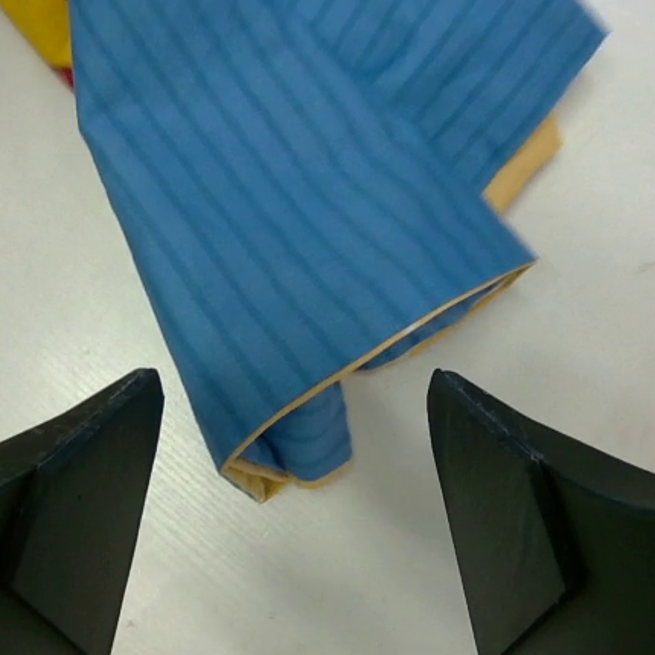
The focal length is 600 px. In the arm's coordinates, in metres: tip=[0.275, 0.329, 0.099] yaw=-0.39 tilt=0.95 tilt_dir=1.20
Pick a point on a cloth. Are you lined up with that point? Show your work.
Cloth: pixel (343, 49)
Going straight down, the gripper lands at: (299, 375)
Offset right in the picture ≈ 0.017 m
Offset up in the picture ≈ 0.134 m
Picture right, in the arm's axes = (cos(yaw), sin(yaw)) = (cos(-0.39), sin(-0.39)) = (0.925, -0.380)
Picture up, in the arm's axes = (-sin(yaw), cos(yaw)) = (0.380, 0.925)
Move = offset right × picture right + offset up × picture up = 0.017 × (0.925, -0.380) + 0.134 × (0.380, 0.925) = (0.067, 0.117) m
Goal = tip + move = (0.275, 0.329) + (0.067, 0.117) = (0.342, 0.446) m
Distance to move = √(0.067² + 0.117²) = 0.135 m
Lined up (within 0.02 m)? 0.135 ≥ 0.02, so no
